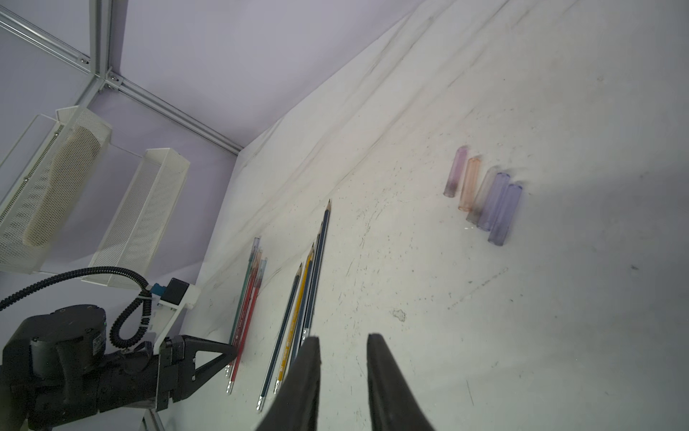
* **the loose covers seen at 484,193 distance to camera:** 21.0 centimeters.
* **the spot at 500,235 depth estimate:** 19.1 centimeters.
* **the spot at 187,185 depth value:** 77.5 centimeters.
